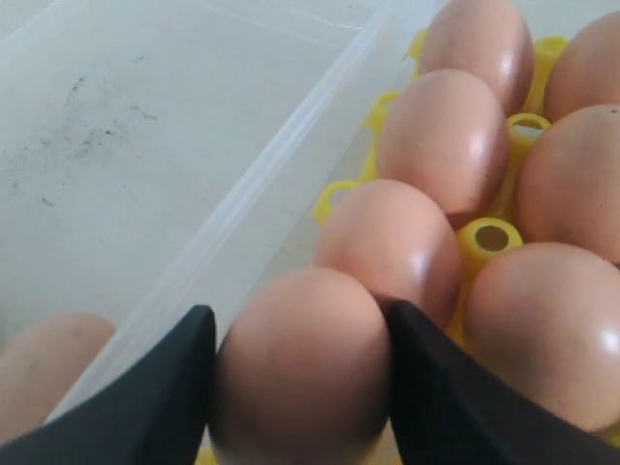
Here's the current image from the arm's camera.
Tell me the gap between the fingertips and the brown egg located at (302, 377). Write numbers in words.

One inch.

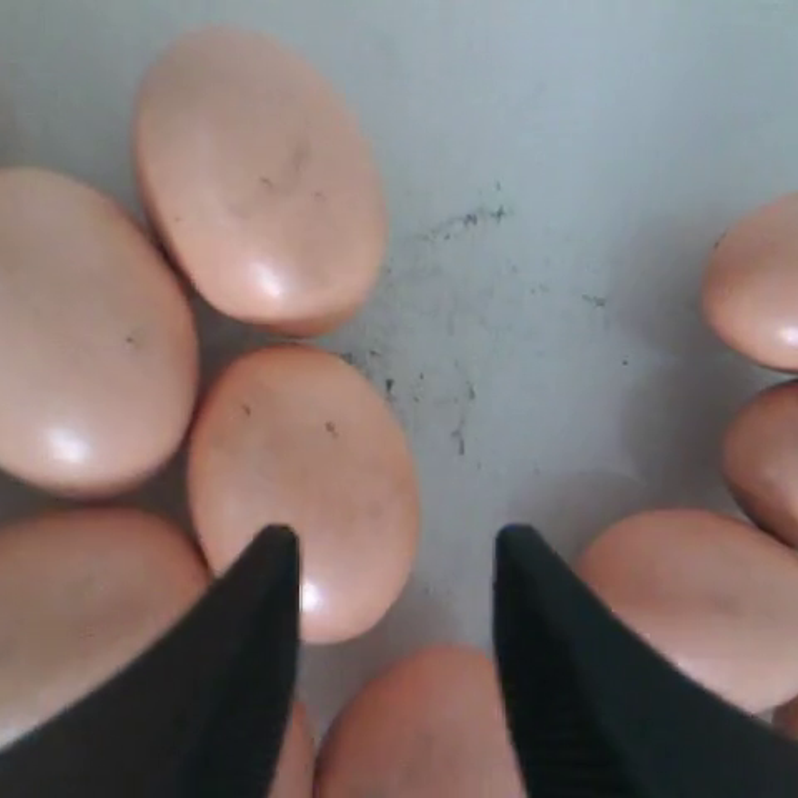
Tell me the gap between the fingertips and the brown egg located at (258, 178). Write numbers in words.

Three inches.

